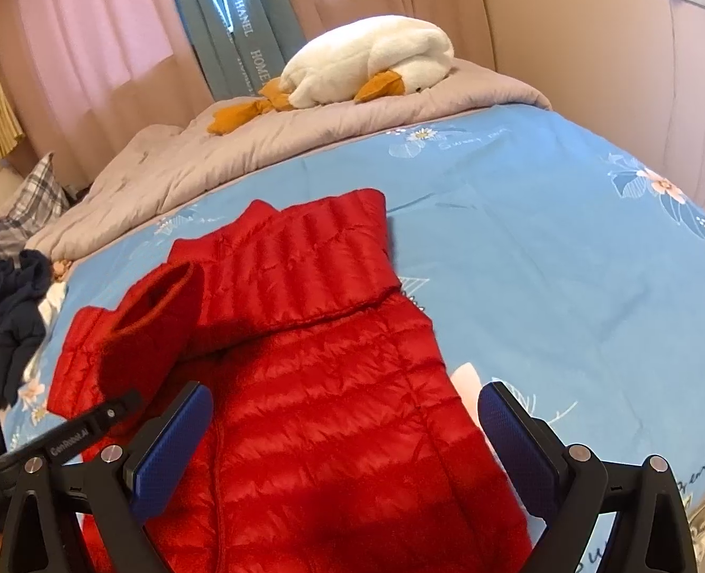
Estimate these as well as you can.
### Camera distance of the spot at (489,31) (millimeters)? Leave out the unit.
1083

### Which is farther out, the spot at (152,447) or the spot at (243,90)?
spot at (243,90)

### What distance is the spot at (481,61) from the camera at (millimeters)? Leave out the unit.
1203

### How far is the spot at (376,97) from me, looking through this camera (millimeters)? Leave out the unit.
702

